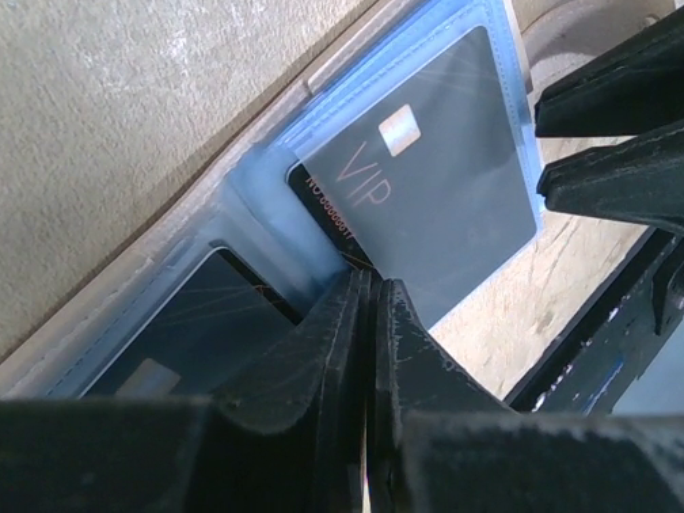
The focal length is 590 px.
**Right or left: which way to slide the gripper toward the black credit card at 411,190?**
Confirmed: right.

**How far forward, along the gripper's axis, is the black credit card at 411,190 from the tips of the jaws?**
0.6 inches ahead.

